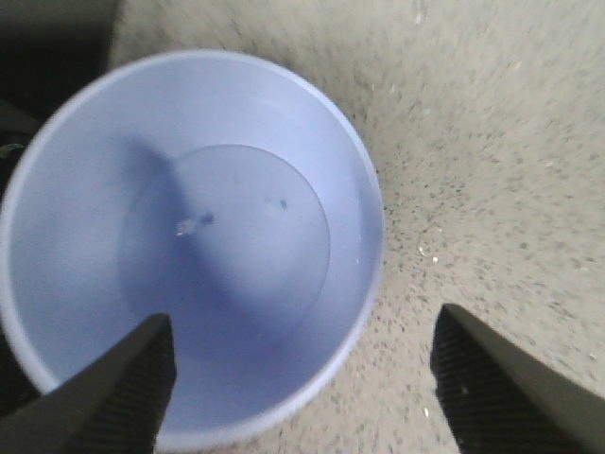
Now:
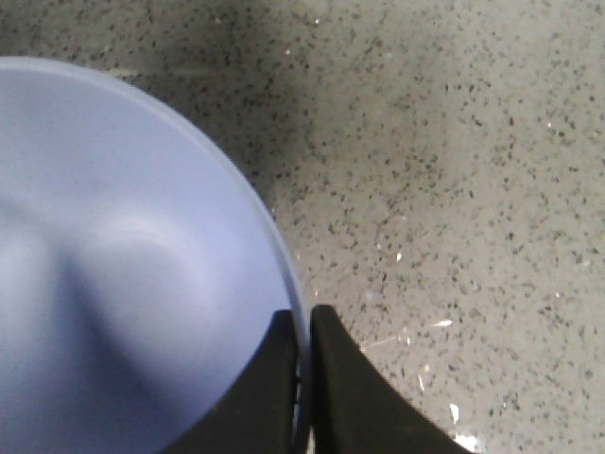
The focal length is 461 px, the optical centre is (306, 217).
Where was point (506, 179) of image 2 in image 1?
[518, 202]
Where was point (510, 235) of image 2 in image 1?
[523, 244]
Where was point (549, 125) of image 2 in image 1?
[549, 164]
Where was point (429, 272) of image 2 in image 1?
[460, 271]
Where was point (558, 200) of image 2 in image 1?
[558, 219]
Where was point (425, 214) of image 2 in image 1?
[456, 226]
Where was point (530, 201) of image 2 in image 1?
[538, 219]
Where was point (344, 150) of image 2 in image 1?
[393, 177]
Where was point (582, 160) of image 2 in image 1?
[576, 190]
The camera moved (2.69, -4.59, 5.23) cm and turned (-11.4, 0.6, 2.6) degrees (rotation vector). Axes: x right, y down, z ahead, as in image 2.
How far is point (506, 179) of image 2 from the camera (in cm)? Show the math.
Match in image 1: (518, 202)
Lens distortion: small
Without the rotation = (518, 202) rotated by (11.4, -0.6, -2.6) degrees = (515, 99)
Parallax in y = 99 - 179 = -80 px
Pixels from centre = 99 - 217 = -118 px
Depth = (focal length * move down - pixels from centre * move ahead) / parallax = (461 * (-4.59) - (-118) * 5.23) / (-80) = (-2115.99 - (-617.14)) / (-80) = -1498.85 / (-80) = 18.7 cm
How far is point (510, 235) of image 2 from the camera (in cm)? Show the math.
Match in image 1: (523, 244)
Lens distortion: small
Without the rotation = (523, 244) rotated by (11.4, -0.6, -2.6) degrees = (518, 142)
Parallax in y = 142 - 235 = -93 px
Pixels from centre = 142 - 217 = -75 px
Depth = (focal length * move down - pixels from centre * move ahead) / parallax = (461 * (-4.59) - (-75) * 5.23) / (-93) = (-2115.99 - (-392.25)) / (-93) = -1723.74 / (-93) = 18.5 cm
